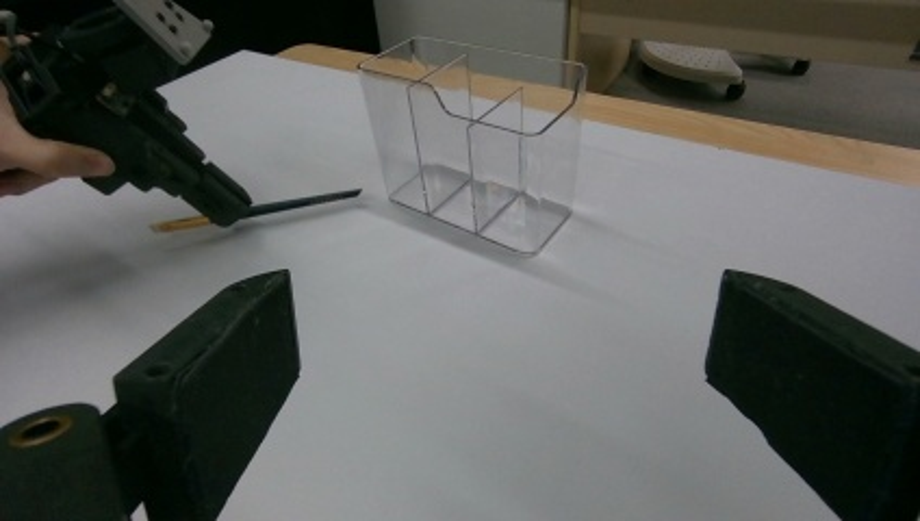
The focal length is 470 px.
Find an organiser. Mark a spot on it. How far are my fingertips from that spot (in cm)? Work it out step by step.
Where the fingertips would meet: pixel (496, 287), depth ≈ 11.2 cm
Organiser: pixel (458, 174), depth ≈ 29.0 cm
Ahead = object depth - fingertip depth = 29.0 - 11.2 = 17.8 cm
Right of the fingertips ≈ -0.9 cm
Down from the fingertips ≈ -5.9 cm
Straight-line distance = √(ahead² + right² + down²) = √(17.8² + (-0.9)² + (-5.9)²) = 18.8 cm
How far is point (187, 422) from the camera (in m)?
0.060
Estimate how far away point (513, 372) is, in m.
0.237
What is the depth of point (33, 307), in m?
0.302
